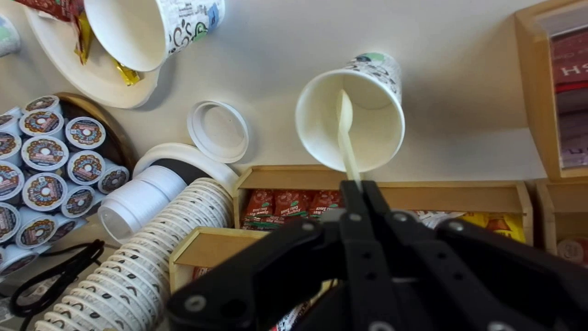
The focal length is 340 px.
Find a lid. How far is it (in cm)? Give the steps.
Location: (217, 125)
Edges: (191, 111), (245, 150)
Size in the image = sqrt((245 - 191)**2 + (150 - 111)**2) = 67 px
Physical size ~ 9.1 cm
Depth = focal length * physical size / size in the image = 340 * 9.1 / 67 = 46.2 cm
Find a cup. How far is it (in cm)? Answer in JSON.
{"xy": [368, 78], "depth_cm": 24.4}
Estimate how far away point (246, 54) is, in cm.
39.5
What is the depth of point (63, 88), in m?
0.550
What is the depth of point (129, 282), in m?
0.355
